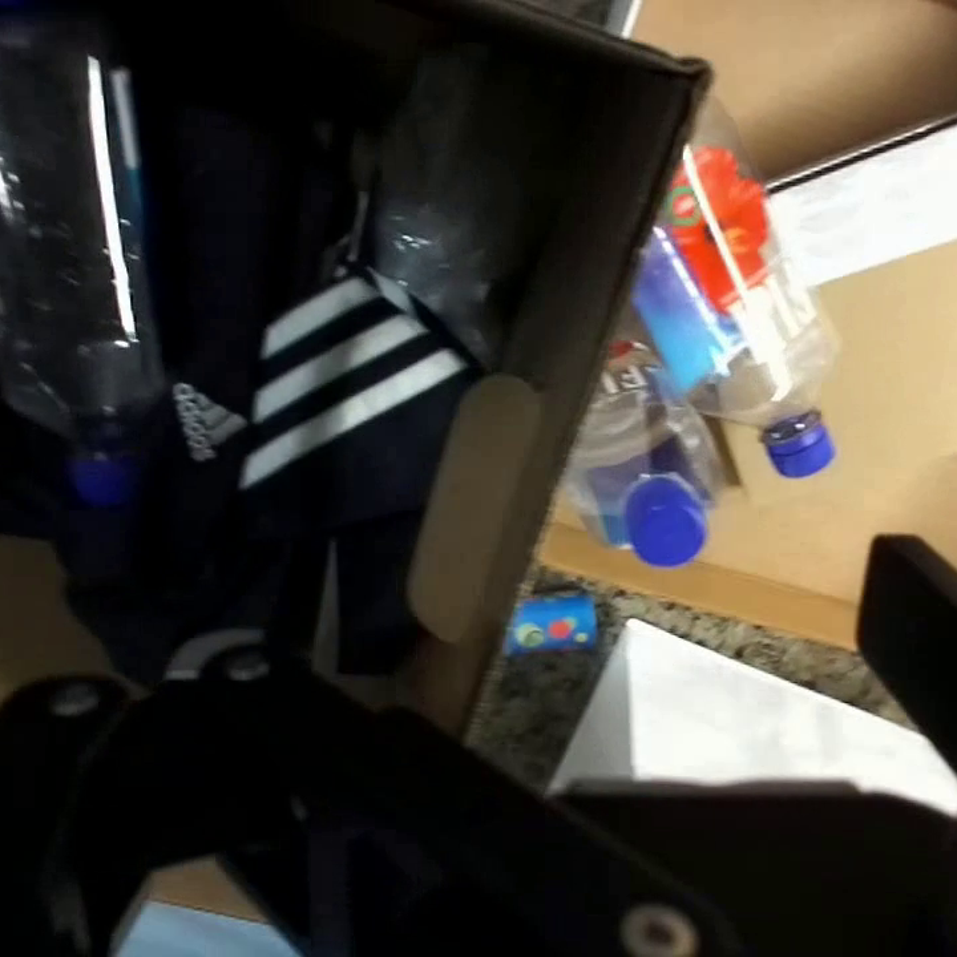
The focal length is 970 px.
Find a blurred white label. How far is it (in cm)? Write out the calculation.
Pixel: (936, 188)
Edge pixels: (916, 140), (953, 241)
Size in the image = sqrt((953 - 916)^2 + (241 - 140)^2) = 108 px
Physical size ≈ 5.0 cm
Distance from the camera = focal length * physical size / size in the image = 970 * 5.0 / 108 = 44.9 cm
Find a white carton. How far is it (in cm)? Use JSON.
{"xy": [729, 723], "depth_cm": 50.6}
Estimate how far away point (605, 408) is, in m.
0.426
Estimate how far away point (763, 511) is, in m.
0.563
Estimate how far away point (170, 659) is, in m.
0.419
